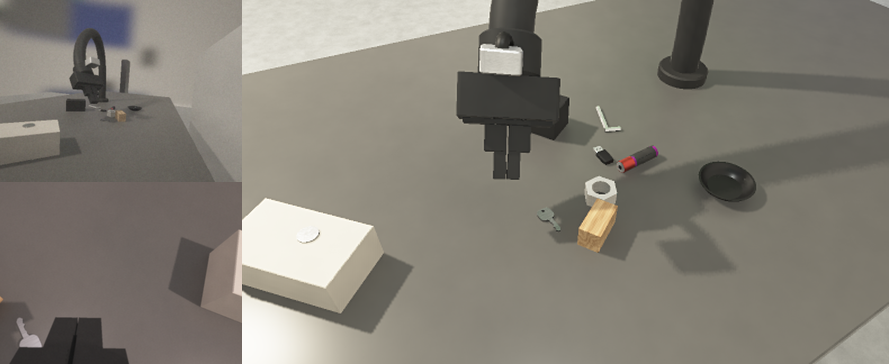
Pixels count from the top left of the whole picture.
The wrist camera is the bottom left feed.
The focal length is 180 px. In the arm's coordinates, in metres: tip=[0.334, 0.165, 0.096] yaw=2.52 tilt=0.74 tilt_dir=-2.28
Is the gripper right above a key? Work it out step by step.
Key: at (27, 338)
Spot straight below the gripper: (77, 340)
Error right in the image: about -0.051 m
Error up in the image: about 0.001 m
Image right, in the arm's axes = (cos(yaw), sin(yaw)) = (cos(2.52), sin(2.52)) = (-0.813, 0.582)
Image up, in the arm's axes = (-sin(yaw), cos(yaw)) = (-0.582, -0.813)
Move = error right * image right + error up * image up = -0.051 * (-0.813, 0.582) + 0.001 * (-0.582, -0.813) = (0.041, -0.030) m
New position = tip + move = (0.334, 0.165) + (0.041, -0.030) = (0.375, 0.135) m
Distance to move = sqrt(0.041^2 + (-0.030)^2) = 0.051 m
Lined up (within 0.02 m)? 0.051 >= 0.02, so no
